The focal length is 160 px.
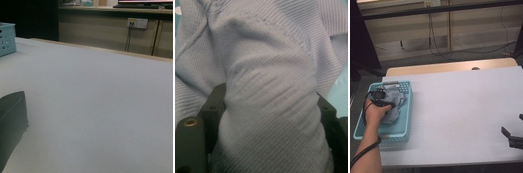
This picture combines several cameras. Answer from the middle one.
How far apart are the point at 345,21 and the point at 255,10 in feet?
0.189

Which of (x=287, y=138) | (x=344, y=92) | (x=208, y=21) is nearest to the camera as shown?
(x=287, y=138)

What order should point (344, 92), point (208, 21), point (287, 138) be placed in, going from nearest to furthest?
point (287, 138), point (208, 21), point (344, 92)

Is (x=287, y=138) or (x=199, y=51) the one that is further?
(x=199, y=51)

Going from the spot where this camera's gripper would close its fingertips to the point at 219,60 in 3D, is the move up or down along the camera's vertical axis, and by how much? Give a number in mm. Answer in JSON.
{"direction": "up", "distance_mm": 23}

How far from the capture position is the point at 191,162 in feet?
0.160

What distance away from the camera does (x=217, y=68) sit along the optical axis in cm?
9.4

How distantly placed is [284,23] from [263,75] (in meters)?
0.031

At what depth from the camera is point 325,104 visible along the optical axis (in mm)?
87

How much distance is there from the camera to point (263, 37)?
0.078m

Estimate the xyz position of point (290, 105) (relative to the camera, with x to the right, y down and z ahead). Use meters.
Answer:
(0.012, 0.008, 0.068)

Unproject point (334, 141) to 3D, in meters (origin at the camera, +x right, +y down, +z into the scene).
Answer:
(0.032, 0.024, 0.072)

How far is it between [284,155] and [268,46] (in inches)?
1.95

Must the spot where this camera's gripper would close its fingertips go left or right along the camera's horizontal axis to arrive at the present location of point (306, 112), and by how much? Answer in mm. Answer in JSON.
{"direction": "right", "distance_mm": 20}

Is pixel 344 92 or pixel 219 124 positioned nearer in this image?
pixel 219 124

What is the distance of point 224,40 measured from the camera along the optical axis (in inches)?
3.39

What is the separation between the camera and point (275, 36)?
0.254 feet

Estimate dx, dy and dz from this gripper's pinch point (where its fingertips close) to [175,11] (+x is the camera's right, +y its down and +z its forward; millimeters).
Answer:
(-67, -66, 3)

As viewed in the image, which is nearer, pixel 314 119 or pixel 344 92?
pixel 314 119

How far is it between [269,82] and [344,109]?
8.8 cm

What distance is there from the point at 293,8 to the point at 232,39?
0.121ft

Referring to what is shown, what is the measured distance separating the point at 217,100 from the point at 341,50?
3.44 inches

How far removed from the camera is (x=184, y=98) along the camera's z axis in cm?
8.4

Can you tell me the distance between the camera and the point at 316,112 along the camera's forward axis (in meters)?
0.075

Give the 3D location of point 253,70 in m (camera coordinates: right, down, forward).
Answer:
(-0.004, -0.007, 0.074)

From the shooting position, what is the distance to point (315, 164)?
64 mm

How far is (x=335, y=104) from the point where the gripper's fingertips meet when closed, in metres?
0.061
